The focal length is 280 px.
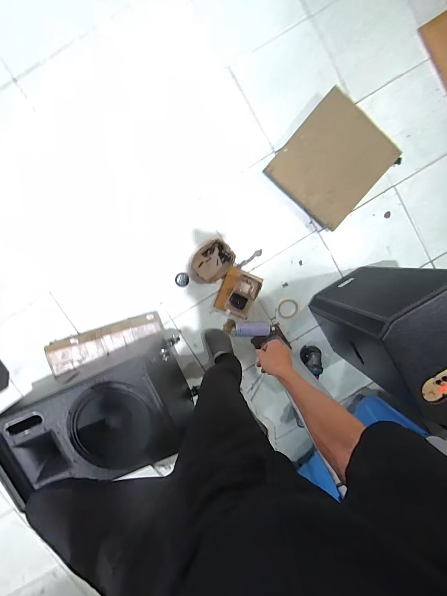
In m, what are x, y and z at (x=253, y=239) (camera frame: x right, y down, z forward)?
(0.135, -0.264, 1.262)

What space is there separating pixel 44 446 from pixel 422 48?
2.097 m

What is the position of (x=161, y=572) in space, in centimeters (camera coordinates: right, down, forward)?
(-9.6, 42.7, 43.5)

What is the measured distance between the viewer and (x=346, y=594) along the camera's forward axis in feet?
1.171

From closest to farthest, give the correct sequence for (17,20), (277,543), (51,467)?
(277,543) < (51,467) < (17,20)

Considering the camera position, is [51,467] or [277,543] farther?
[51,467]

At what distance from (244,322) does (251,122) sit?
2.836 feet

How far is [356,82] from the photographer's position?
1195mm

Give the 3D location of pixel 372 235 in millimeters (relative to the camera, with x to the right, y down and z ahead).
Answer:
(678, -283, 1267)

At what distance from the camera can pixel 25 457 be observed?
0.910 m

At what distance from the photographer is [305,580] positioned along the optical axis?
381mm

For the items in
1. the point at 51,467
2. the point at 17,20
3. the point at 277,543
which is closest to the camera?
the point at 277,543

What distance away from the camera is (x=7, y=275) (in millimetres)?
1231

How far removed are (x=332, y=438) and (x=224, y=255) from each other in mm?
973

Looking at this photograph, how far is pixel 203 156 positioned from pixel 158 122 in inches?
9.94

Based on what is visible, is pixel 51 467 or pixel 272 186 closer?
pixel 51 467

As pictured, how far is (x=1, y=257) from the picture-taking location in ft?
4.029

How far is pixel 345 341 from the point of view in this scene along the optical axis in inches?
42.38

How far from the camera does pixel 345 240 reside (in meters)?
1.257

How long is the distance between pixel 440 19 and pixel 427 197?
28.83 inches

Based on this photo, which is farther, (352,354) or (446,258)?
(446,258)

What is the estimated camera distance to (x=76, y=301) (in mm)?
1283

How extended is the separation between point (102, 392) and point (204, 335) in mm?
517
